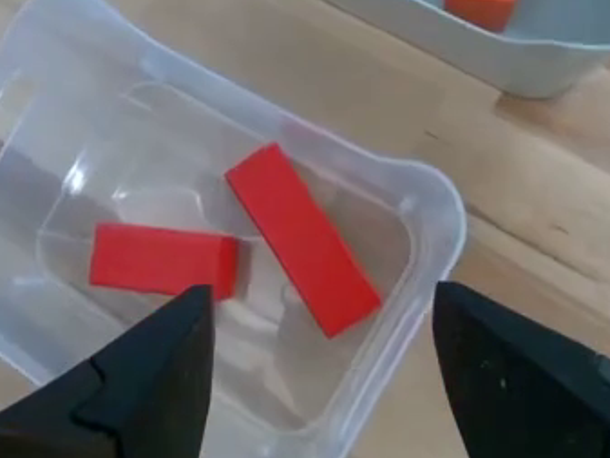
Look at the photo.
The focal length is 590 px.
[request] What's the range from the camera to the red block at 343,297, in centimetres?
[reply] Approximately 25.6 cm.
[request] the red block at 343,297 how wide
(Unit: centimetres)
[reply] 2.8 cm or so.
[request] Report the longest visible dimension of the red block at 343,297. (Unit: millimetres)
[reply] Estimated 88 mm.
